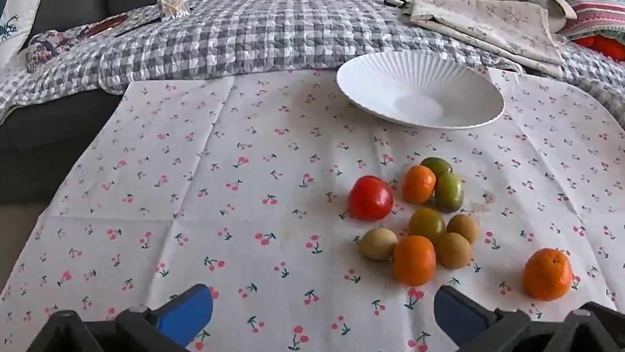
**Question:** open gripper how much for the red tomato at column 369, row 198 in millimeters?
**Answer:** Roughly 38 mm.

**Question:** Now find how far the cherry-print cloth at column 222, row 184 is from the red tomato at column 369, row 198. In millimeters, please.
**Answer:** Roughly 147 mm.

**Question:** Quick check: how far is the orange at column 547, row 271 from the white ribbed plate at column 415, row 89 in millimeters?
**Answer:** Roughly 313 mm.

